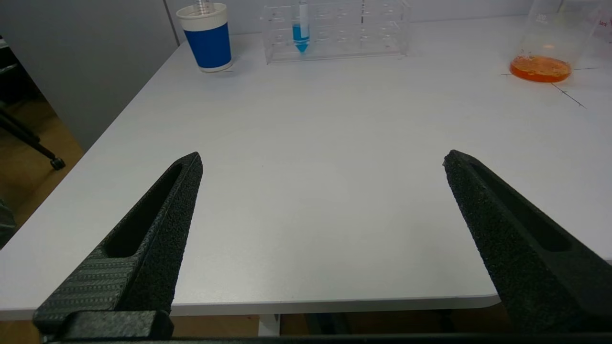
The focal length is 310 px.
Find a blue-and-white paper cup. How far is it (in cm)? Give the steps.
Pixel: (204, 26)
Endpoints: (188, 40), (228, 35)
Apparent size = sqrt((228 - 188)^2 + (40 - 35)^2) = 40 px
Actual size: about 6.4 cm
Distance from the camera = focal length * actual size / apparent size = 310 * 6.4 / 40 = 49.6 cm
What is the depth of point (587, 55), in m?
0.462
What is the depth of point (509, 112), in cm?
36.4
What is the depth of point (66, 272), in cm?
24.8
